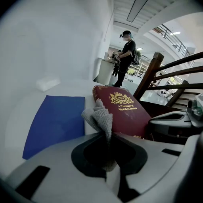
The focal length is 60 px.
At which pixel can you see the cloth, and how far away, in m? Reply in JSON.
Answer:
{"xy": [97, 116], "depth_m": 0.108}

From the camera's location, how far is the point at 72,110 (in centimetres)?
17.1

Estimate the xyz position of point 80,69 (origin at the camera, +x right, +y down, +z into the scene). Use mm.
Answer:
(-306, -467, 796)

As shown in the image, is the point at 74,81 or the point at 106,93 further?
the point at 74,81

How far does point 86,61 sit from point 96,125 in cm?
107.1

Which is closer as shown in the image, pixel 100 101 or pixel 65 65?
pixel 100 101

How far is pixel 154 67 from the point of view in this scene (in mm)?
818

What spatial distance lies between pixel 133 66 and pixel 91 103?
21.822 ft

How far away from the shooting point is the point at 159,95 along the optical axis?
8.509ft

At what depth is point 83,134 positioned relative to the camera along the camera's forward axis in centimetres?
12.7

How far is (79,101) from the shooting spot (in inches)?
8.05

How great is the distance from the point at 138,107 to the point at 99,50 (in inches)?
73.42

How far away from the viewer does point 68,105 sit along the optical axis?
18.0cm

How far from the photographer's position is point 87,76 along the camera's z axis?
118.6cm

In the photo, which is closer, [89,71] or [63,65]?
[63,65]

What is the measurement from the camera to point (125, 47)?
1056 millimetres

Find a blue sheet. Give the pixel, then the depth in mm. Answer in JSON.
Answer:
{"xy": [56, 122], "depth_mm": 129}

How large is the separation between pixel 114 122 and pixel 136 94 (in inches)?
55.89

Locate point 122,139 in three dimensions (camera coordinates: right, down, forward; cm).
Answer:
(2.8, 5.1, 6.9)
